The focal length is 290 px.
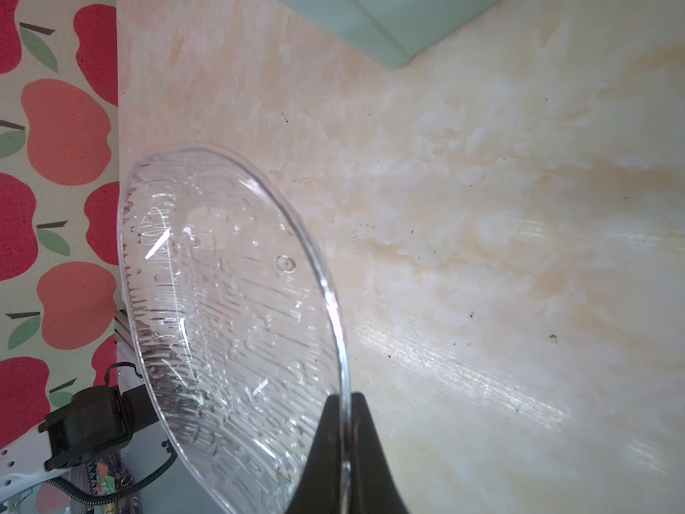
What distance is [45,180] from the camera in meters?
0.565

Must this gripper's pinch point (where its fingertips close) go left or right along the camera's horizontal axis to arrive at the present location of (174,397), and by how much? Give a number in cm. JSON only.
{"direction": "left", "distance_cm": 9.1}

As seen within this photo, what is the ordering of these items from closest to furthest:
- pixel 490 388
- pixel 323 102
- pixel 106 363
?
pixel 490 388
pixel 323 102
pixel 106 363

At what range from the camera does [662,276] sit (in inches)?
5.45

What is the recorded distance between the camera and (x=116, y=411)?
43.5 centimetres

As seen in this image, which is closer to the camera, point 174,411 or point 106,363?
point 174,411

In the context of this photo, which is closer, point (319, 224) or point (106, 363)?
point (319, 224)

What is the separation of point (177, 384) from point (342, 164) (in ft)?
0.619

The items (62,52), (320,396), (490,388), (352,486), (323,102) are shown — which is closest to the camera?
(352,486)

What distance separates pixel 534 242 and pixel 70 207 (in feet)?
2.676

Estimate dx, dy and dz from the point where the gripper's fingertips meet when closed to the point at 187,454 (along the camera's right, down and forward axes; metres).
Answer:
(-0.080, 0.049, 0.057)

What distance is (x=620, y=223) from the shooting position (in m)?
0.145

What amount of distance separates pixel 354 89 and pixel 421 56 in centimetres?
5.8

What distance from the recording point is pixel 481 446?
0.200 meters

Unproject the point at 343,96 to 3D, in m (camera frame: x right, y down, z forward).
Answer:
(0.001, -0.128, 0.240)

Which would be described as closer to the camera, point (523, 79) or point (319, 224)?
point (523, 79)

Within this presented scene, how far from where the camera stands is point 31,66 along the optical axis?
521 mm

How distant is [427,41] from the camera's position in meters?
0.185

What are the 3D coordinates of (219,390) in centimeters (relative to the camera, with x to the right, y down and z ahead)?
(-6.3, 6.4, 15.1)

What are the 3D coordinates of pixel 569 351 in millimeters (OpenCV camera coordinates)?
(129, 50, 164)

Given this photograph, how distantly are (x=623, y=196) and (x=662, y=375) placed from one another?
3.33 inches

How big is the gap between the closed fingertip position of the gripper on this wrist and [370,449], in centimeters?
2.7

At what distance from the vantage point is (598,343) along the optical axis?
0.156 meters

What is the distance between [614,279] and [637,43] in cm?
10.9

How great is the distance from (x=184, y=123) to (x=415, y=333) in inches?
16.51

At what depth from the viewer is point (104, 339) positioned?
70.2 centimetres

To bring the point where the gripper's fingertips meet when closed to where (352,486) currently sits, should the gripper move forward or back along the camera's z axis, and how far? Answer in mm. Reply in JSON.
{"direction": "back", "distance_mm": 31}
